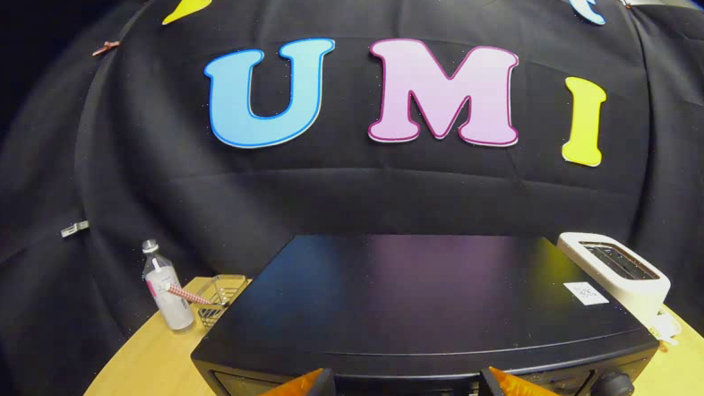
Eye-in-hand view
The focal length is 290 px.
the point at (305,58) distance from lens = 63.0 centimeters
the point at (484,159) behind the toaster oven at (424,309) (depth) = 47.4 centimeters
